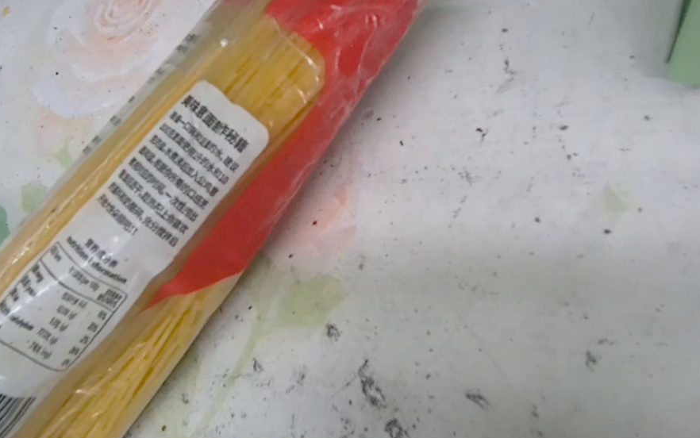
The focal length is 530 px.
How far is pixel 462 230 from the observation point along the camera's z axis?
0.608ft

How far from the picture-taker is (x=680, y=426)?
0.15m

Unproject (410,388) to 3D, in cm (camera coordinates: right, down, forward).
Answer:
(1.8, 5.1, 17.4)

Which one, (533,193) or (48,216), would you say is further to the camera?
(533,193)

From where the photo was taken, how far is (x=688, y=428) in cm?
15.2

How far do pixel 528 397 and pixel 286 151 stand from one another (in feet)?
0.34

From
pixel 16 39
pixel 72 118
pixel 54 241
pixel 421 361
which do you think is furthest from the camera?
pixel 16 39

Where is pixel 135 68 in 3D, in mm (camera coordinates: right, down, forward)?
(-106, -68, 252)

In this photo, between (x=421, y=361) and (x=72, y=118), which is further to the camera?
(x=72, y=118)

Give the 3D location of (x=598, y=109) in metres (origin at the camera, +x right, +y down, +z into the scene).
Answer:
(0.083, -0.034, 0.185)

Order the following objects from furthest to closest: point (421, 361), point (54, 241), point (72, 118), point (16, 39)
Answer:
point (16, 39), point (72, 118), point (421, 361), point (54, 241)

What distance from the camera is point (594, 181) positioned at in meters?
0.18

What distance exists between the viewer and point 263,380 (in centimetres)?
18.8

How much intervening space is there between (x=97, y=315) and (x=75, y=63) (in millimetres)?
162

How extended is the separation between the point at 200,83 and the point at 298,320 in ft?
0.27

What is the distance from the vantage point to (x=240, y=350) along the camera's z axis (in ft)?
0.64

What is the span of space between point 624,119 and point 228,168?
0.13 meters

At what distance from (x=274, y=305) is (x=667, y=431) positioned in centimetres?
12.5

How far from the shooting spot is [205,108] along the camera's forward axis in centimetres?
16.2

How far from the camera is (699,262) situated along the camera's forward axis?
0.538ft

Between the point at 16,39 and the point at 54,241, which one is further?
the point at 16,39

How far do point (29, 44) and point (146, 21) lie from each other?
0.248ft

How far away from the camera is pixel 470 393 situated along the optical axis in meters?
0.17
